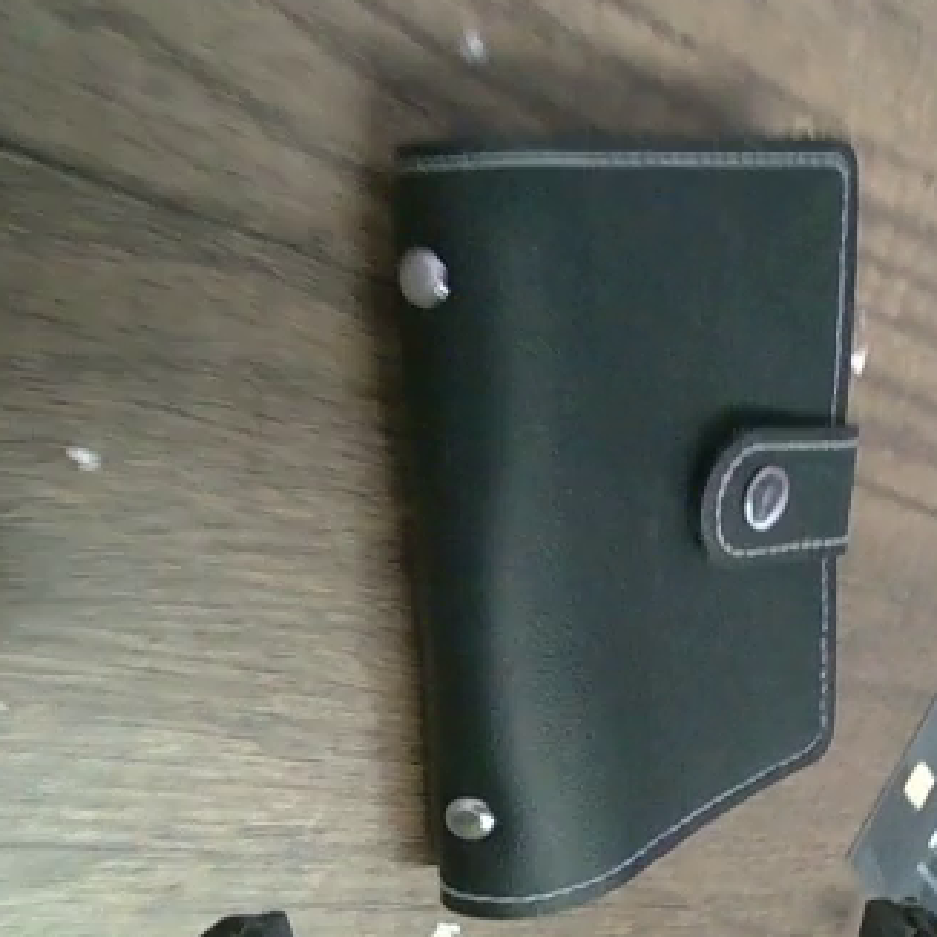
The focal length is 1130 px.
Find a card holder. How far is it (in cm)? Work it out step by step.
Pixel: (633, 513)
Edge pixels: (625, 139), (625, 880)
Apparent span = 880 - 139 = 741 px
Physical span ≈ 10.5 cm
Depth = focal length · physical span / apparent span = 1130 · 10.5 / 741 = 16.0 cm
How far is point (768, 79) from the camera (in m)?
0.184
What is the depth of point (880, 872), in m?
0.260
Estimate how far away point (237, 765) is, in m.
0.147
